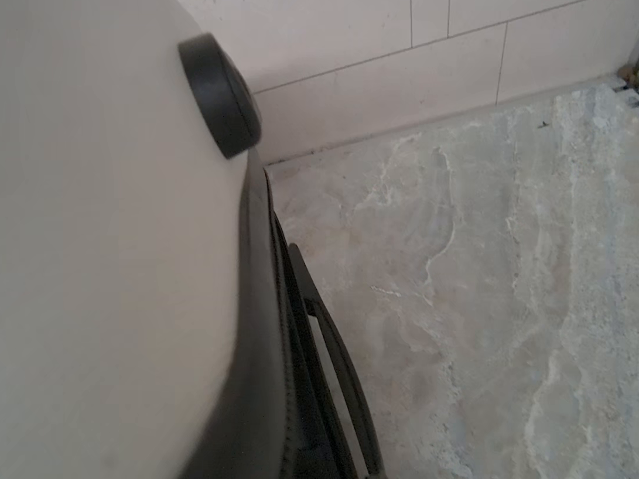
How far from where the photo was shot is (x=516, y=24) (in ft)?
1.45

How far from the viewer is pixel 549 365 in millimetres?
283

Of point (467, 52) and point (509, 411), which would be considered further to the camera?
point (467, 52)

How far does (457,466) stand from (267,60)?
0.40 metres

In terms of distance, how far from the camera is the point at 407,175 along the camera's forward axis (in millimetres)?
432

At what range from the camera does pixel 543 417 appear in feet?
0.86

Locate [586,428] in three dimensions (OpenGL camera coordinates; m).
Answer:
(0.174, -0.116, -0.253)

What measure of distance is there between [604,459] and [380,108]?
1.266 feet

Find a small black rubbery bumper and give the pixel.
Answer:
(218, 92)

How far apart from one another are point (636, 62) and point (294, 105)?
382 millimetres

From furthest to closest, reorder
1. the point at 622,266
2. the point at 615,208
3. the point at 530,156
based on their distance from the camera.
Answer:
the point at 530,156 > the point at 615,208 > the point at 622,266

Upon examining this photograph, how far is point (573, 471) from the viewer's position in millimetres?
240

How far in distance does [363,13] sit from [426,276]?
258mm

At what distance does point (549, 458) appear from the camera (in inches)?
9.70

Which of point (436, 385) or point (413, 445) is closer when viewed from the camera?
point (413, 445)

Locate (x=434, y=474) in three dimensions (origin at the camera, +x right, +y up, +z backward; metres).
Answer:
(0.076, -0.146, -0.252)

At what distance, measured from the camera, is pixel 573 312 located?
0.30 meters

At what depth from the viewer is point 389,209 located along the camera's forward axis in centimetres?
40.8
